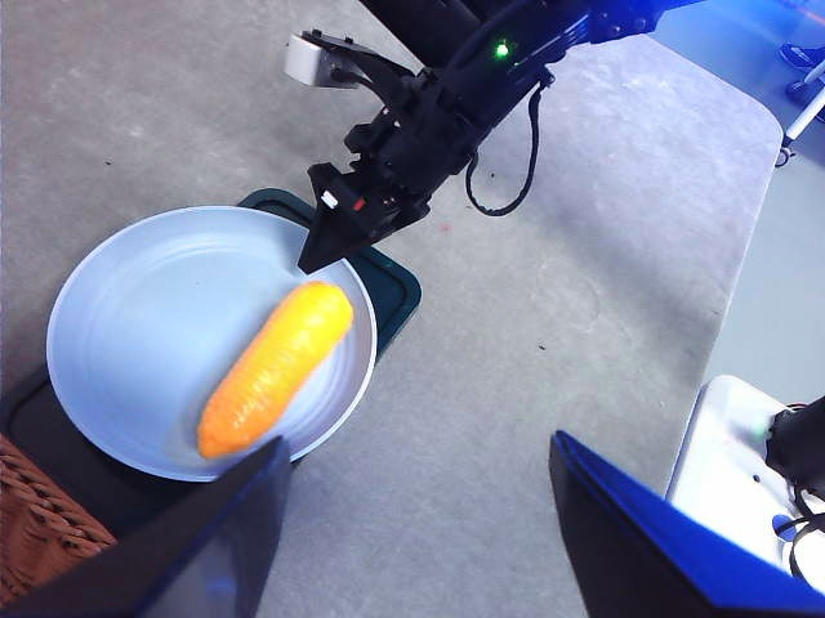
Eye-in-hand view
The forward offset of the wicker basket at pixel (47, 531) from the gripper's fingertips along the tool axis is 4.7 inches.
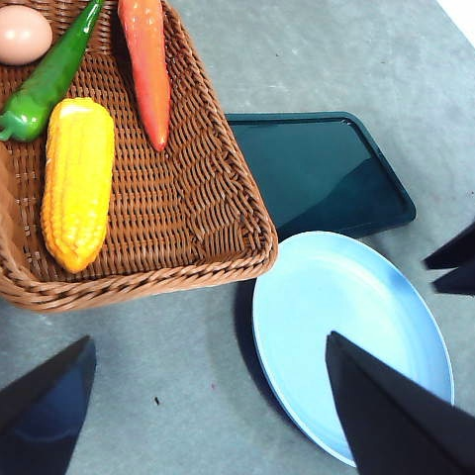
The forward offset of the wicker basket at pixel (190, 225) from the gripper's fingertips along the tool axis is 9.8 inches.
